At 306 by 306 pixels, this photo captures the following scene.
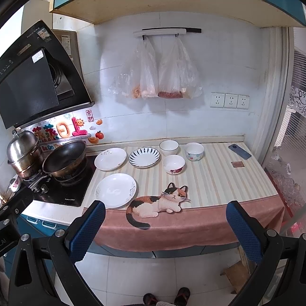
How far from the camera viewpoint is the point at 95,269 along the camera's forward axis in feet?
2.75

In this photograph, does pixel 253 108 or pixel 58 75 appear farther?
pixel 253 108

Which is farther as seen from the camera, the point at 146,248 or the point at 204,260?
the point at 204,260

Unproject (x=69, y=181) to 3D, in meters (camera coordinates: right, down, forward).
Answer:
(-0.445, 0.142, 0.663)

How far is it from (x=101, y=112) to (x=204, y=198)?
0.69 m

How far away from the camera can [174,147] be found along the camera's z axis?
0.81 metres

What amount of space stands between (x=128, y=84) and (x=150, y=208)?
550 millimetres

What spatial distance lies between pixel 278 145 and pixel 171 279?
1.22 metres

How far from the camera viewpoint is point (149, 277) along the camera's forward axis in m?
0.79

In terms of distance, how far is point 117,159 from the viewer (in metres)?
0.83

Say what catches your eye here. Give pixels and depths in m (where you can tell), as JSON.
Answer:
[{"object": "red-flowered bowl", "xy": [174, 163], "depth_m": 0.704}, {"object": "patterned bowl", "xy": [193, 151]}, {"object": "blue-striped plate", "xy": [144, 157], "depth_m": 0.819}, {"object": "white bowl", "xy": [169, 147], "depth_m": 0.823}]

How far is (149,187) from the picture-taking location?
63.1cm

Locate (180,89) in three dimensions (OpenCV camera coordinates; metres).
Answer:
(0.117, -0.289, 0.601)

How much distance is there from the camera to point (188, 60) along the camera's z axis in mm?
531

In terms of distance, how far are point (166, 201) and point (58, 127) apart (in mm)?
837

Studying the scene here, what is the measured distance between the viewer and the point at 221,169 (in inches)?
26.02

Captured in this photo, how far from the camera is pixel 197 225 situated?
1.509ft

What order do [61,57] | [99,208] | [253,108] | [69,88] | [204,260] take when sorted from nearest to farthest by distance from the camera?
[99,208], [61,57], [69,88], [253,108], [204,260]
